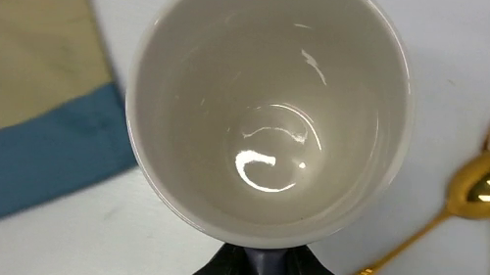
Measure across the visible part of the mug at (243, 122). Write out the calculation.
True span ≈ 7.8 cm
Opposite edges: (137, 49), (365, 207)
Span in the image = sqrt((365 - 137)^2 + (207 - 49)^2) = 277 px
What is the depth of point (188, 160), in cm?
13.5
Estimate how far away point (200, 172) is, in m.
0.14
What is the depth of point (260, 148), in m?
0.16
